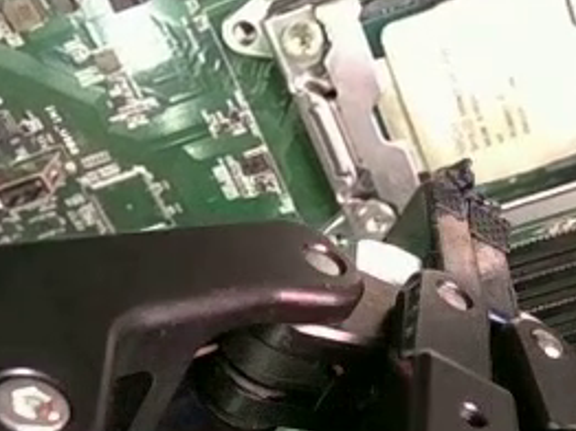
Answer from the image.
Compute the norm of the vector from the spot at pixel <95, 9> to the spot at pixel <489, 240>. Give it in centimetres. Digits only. 10.5
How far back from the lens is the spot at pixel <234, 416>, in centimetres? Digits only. 10.7
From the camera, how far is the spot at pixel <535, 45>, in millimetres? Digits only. 184
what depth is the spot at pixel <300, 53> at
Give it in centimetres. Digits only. 19.3
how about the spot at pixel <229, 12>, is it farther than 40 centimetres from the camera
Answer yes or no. no
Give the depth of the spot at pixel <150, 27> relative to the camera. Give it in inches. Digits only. 7.9
